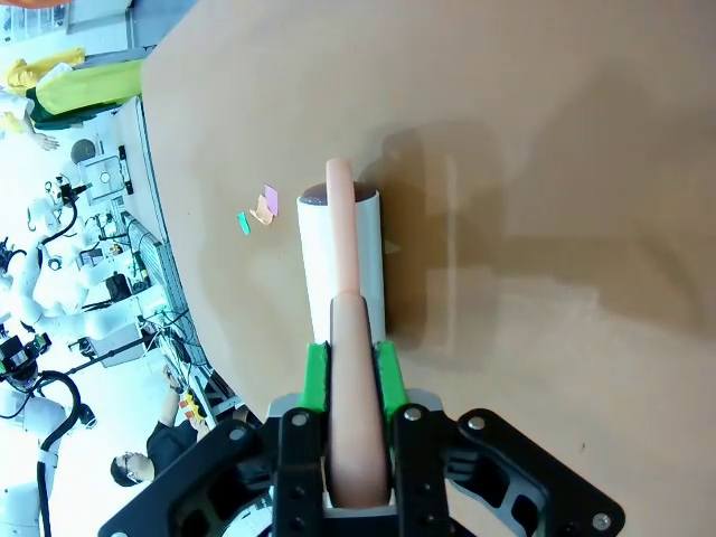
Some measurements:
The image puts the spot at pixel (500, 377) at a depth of 19 cm.
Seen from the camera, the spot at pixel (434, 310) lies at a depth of 21 cm.
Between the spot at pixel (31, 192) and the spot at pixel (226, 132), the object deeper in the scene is the spot at pixel (31, 192).
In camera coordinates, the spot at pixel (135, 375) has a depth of 331 cm.
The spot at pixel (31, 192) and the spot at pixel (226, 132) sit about 440 cm from each other.
